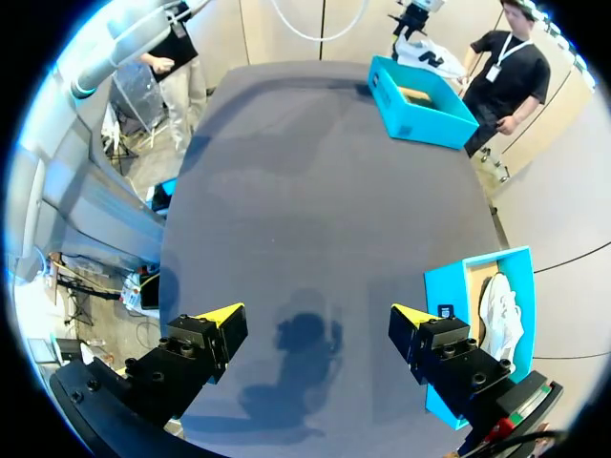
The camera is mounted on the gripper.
Depth reading at pixel [186, 257] (m)?
Answer: 0.403 meters, roughly.
From this vantage point, how far off is pixel [448, 134] (m)?
Answer: About 0.491 meters.
What is the depth value of pixel [224, 264] (m)?
Answer: Roughly 0.404 meters.
How far does pixel [391, 258] lie from the point of view of this shot (m)?
Answer: About 0.427 meters from the camera.
Pixel [326, 67] vs pixel [321, 344]: is the first one nearer the camera? (Y/N)
Answer: N.
For this image, determine the depth of pixel [167, 189]. Give it in m.
Answer: Depth: 0.924 meters.
how far is it pixel [167, 189] to pixel [326, 67]
Give it in m.
Answer: 1.086 meters
